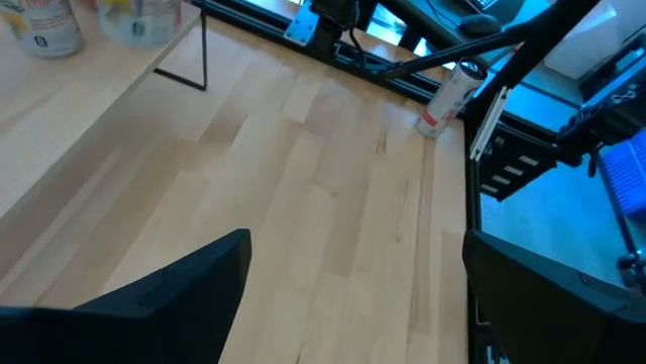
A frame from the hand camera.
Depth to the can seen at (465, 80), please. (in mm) Around 549 mm.
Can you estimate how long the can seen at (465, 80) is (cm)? That's around 15.9 cm.
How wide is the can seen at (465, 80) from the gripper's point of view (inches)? About 2.1 in, judging by the image.
